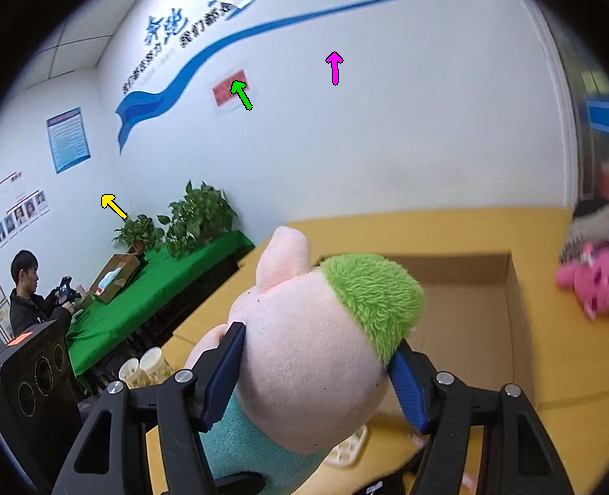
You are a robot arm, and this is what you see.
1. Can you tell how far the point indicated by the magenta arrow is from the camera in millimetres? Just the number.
756
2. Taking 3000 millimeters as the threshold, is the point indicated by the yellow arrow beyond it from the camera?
No.
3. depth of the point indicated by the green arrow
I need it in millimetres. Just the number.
993
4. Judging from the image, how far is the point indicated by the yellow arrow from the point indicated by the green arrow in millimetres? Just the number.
1763
